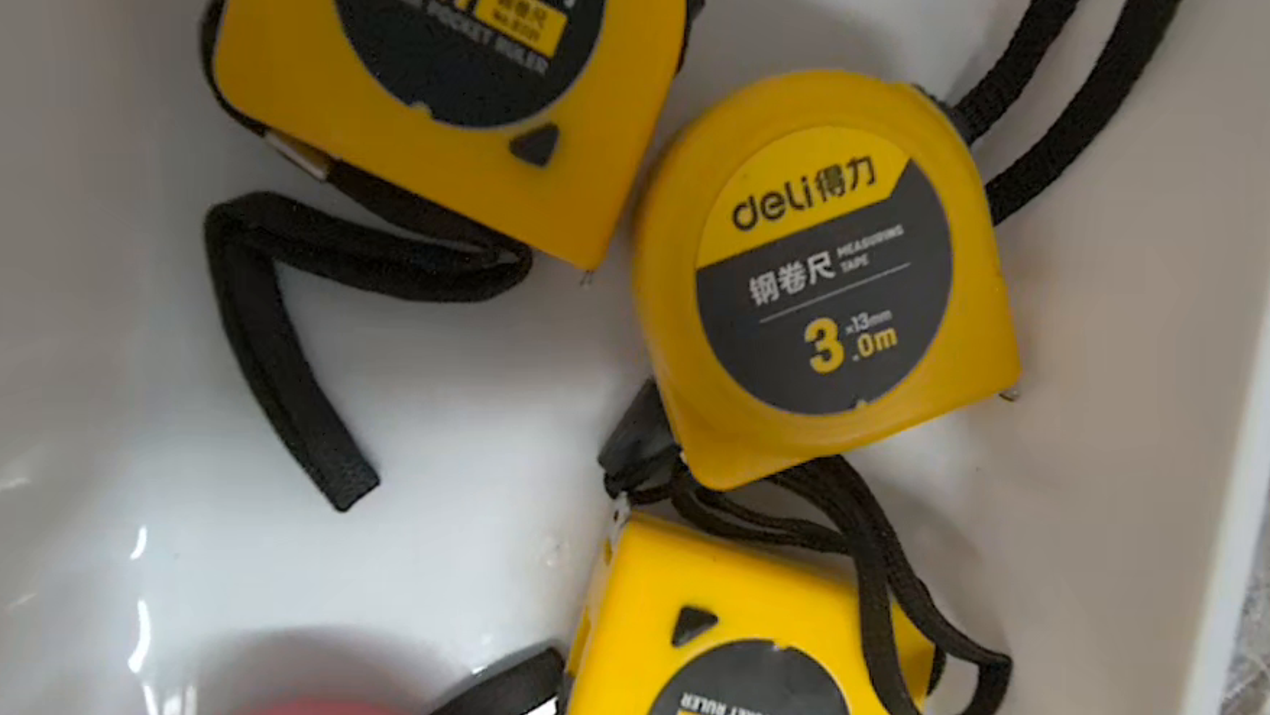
Prompt: i wonder if the small yellow tape measure at x=817, y=280 is wider than 2 cm
Response: Yep

